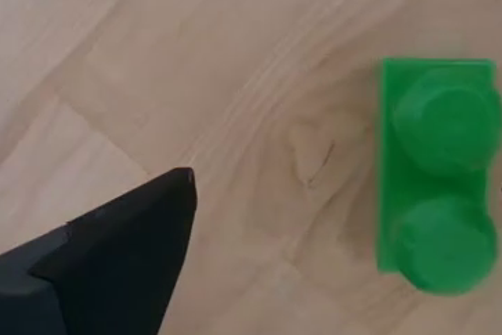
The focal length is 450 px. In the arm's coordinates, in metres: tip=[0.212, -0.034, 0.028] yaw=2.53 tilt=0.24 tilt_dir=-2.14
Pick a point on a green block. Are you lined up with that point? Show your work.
Green block: at (441, 112)
Where the gripper would land: (341, 154)
Offset right in the image ≈ 0.023 m
Offset up in the image ≈ 0.018 m
Image right, in the arm's axes = (cos(yaw), sin(yaw)) = (cos(2.53), sin(2.53)) = (-0.819, 0.574)
Image up, in the arm's axes = (-sin(yaw), cos(yaw)) = (-0.574, -0.819)
Move = offset right * image right + offset up * image up = 0.023 * (-0.819, 0.574) + 0.018 * (-0.574, -0.819) = (-0.029, -0.002) m
Goal = tip + move = (0.212, -0.034) + (-0.029, -0.002) = (0.183, -0.036) m
Length of the move = sqrt((-0.029)^2 + (-0.002)^2) = 0.029 m
Lined up (within 0.02 m)? 0.029 >= 0.02, so no
